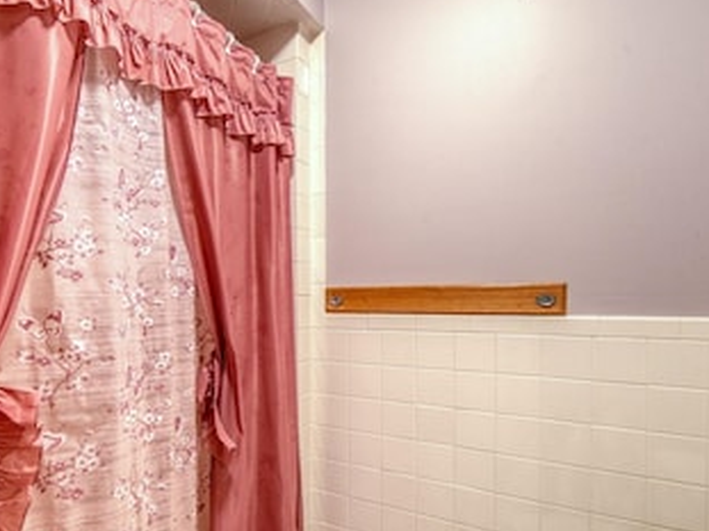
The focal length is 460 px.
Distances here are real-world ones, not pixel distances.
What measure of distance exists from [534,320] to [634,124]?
1.60ft

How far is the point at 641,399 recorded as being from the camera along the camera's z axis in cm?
114

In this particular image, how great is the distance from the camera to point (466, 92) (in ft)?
4.39

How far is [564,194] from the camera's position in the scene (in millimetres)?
1229

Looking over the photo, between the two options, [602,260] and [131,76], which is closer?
[131,76]

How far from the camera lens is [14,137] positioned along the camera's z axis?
0.68 metres

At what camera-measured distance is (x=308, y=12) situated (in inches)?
56.5

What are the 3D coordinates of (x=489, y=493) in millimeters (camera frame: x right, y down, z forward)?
(333, 611, 1229)

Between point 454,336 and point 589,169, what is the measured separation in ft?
1.65

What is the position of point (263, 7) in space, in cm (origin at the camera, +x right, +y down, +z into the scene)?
(-29, -74, 140)

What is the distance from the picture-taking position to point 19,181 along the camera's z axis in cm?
66

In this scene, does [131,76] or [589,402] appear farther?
[589,402]

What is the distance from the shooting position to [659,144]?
1175 mm

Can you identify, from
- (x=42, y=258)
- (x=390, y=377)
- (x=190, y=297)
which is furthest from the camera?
(x=390, y=377)

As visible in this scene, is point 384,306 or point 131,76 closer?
point 131,76

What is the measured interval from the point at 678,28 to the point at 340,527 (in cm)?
153

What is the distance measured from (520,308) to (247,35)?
1186 millimetres

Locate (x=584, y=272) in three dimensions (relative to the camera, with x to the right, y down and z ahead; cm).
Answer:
(52, 3, 121)

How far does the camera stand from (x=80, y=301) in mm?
757

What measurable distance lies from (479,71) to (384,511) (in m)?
1.25

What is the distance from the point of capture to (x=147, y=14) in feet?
3.05

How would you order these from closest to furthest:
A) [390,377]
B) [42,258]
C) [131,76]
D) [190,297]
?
1. [42,258]
2. [131,76]
3. [190,297]
4. [390,377]

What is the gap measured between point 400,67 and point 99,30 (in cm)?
85
